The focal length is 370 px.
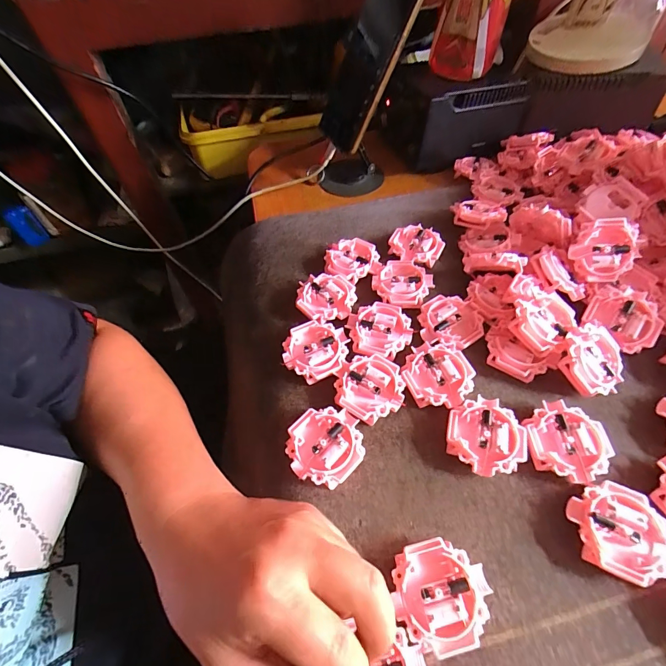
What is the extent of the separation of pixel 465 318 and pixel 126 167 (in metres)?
0.515

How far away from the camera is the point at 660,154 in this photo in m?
0.339

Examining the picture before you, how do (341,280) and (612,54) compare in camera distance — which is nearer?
(341,280)

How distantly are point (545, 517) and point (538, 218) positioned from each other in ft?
0.849

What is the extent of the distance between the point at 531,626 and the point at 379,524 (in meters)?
0.098

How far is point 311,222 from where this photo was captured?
1.349 feet

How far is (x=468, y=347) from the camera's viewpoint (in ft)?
1.019

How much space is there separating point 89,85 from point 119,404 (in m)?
0.390

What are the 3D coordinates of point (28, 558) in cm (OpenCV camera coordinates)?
(-17.4, 12.9, 20.9)

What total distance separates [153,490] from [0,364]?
0.119 metres

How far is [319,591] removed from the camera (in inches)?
6.65

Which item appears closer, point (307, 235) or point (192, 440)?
point (192, 440)

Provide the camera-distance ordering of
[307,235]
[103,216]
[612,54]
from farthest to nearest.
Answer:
[103,216] > [612,54] > [307,235]

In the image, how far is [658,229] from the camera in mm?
346

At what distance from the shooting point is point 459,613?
7.91 inches

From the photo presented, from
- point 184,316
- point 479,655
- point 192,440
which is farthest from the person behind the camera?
point 184,316

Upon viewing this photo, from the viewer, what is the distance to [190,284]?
0.722 m

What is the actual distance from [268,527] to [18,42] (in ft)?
1.751

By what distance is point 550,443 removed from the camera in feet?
0.839

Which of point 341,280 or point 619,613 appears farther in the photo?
point 341,280

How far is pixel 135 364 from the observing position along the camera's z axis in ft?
0.969

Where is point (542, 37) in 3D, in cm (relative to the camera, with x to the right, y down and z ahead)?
(27.2, -38.4, 47.4)

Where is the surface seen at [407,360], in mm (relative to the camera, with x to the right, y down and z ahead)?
(60, 22, 293)
